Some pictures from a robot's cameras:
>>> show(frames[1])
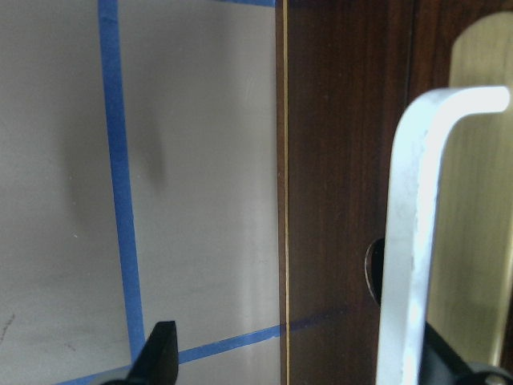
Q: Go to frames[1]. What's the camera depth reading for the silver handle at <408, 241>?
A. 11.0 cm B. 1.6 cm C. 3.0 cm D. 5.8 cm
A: A
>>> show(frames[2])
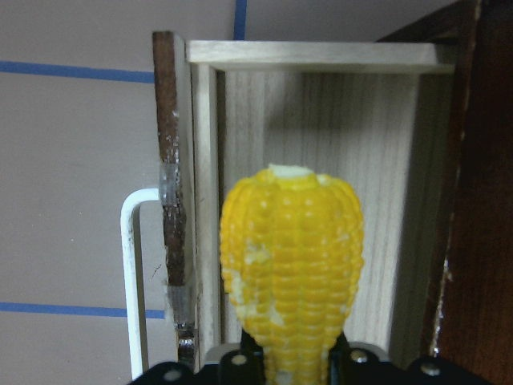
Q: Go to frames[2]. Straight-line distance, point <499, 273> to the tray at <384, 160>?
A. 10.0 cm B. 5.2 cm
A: A
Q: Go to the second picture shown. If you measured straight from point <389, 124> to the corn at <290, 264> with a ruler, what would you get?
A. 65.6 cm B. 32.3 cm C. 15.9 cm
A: C
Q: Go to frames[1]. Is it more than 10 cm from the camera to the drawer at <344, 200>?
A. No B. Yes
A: B
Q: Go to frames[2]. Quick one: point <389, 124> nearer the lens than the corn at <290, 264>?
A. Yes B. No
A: B
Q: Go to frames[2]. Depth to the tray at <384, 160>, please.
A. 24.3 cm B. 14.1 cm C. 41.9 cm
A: A
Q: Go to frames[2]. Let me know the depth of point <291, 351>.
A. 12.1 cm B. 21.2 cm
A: A
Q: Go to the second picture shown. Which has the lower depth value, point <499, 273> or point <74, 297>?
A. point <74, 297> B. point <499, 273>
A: B
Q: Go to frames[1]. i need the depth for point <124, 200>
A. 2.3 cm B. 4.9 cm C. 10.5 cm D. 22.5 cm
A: D
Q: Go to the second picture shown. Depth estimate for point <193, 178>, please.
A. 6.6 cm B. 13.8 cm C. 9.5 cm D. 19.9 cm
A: D
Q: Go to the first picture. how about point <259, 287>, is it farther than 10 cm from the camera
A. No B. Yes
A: B
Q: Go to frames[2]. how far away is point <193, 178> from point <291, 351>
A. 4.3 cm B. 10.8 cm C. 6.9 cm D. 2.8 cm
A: B
